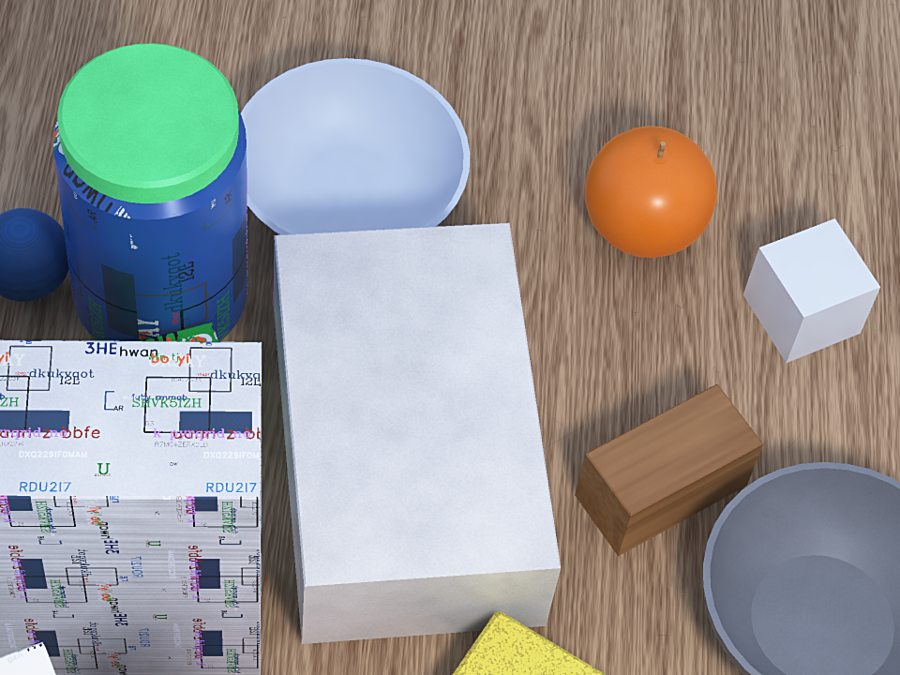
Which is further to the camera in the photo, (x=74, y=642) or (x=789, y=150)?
(x=789, y=150)

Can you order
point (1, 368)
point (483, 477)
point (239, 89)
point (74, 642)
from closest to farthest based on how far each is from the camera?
point (1, 368), point (74, 642), point (483, 477), point (239, 89)

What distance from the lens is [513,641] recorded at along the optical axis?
0.956m

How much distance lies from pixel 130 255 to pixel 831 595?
33.7 cm

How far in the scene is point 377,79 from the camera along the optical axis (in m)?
1.103

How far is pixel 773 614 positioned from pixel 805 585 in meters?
0.021

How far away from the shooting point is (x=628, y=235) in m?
1.057

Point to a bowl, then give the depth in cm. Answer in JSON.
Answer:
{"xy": [352, 150], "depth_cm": 110.7}

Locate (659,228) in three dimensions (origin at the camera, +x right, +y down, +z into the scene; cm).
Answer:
(9.6, -5.0, 105.1)

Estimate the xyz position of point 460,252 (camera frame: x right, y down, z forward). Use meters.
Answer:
(0.005, -0.038, 1.014)

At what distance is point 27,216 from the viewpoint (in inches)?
40.54

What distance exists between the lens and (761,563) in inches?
39.50

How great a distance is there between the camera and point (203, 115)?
3.089ft

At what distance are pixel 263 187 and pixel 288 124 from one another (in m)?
0.039

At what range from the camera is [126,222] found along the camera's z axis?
37.01 inches

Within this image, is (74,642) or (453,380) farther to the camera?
(453,380)

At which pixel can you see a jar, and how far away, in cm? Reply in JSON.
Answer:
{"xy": [153, 193], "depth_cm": 92.7}

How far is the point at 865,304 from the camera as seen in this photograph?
1.052 metres

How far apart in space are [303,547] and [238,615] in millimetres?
61
